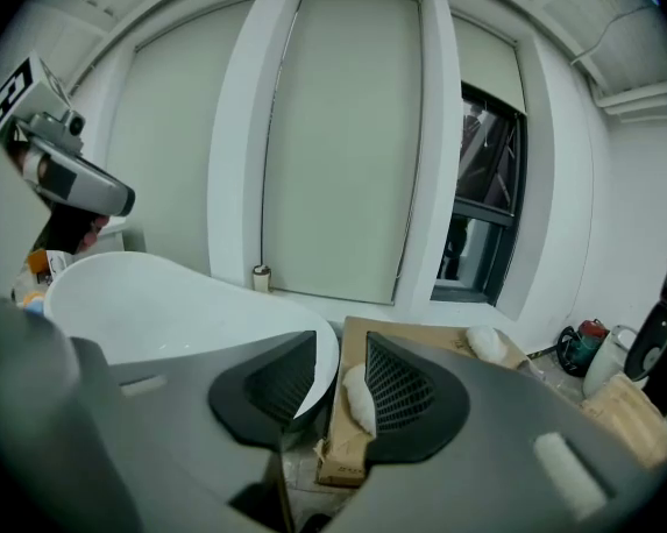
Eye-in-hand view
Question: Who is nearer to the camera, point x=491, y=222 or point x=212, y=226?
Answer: point x=212, y=226

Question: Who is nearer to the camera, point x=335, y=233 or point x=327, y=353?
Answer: point x=327, y=353

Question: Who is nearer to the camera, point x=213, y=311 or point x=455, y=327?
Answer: point x=455, y=327

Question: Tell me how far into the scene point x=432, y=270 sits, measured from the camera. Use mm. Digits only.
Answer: 736

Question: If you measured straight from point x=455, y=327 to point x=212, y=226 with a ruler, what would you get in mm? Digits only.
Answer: 1209

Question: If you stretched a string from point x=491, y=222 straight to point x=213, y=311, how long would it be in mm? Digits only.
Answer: 1804

